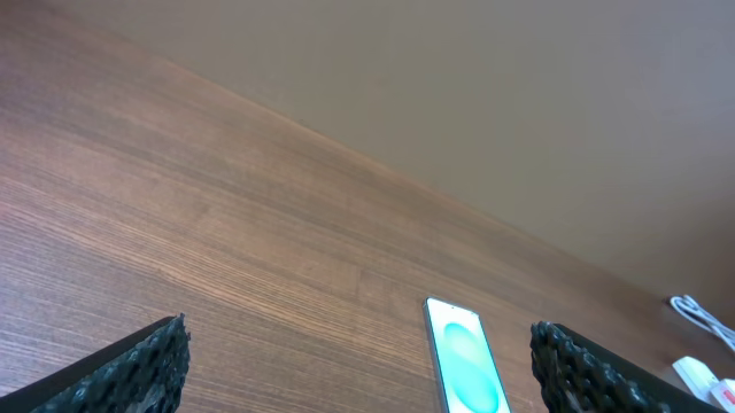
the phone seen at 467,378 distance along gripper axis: 0.161 metres
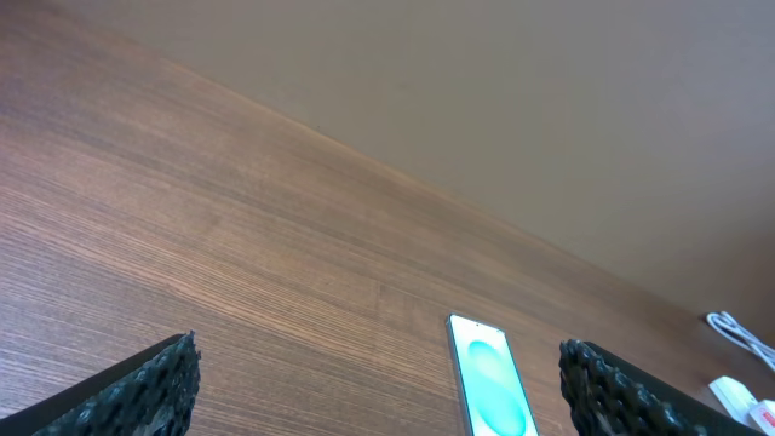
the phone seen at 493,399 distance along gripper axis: 0.161 metres
